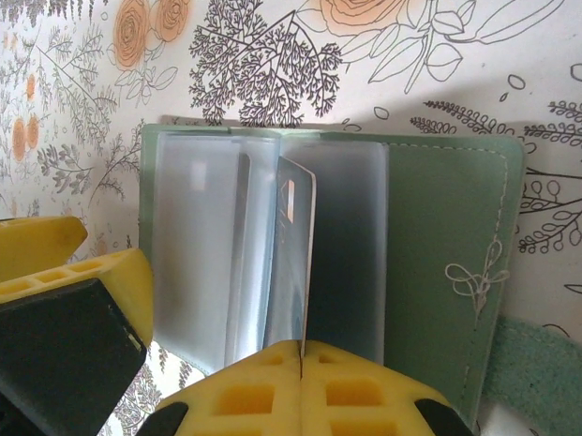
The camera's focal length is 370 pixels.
[INFO] estimated depth of pixel (371,334): 9.9 cm
[INFO] estimated depth of pixel (250,101): 14.2 cm
[INFO] estimated depth of pixel (447,136): 9.4 cm
[INFO] estimated depth of pixel (357,281): 10.1 cm
[INFO] estimated depth of pixel (71,188): 26.1 cm
